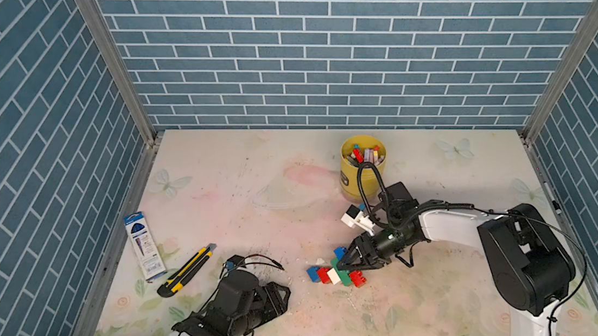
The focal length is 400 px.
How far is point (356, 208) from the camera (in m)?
0.924
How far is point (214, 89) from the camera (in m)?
1.142
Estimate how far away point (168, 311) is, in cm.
89.0
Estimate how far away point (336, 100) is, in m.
1.177
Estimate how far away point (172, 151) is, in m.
1.202
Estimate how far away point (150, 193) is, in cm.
109.5
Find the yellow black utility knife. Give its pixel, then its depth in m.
(175, 283), 0.908 m
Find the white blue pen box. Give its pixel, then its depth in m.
(147, 253), 0.959 m
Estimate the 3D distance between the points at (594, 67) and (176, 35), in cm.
105.1
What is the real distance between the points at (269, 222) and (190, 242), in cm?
20.0
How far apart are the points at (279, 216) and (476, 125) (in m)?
0.689
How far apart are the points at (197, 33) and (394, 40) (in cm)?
49.8
